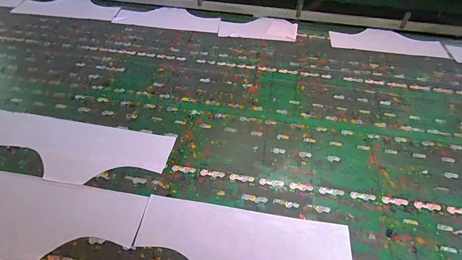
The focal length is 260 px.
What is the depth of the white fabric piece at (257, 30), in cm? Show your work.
Edges: (218, 25), (297, 31)
True size ~ 33.8 cm
Size in pixels = sqrt((297 - 218)**2 + (31 - 25)**2) = 79 px
Depth = focal length * true size / size in pixels = 260 * 33.8 / 79 = 111.2 cm
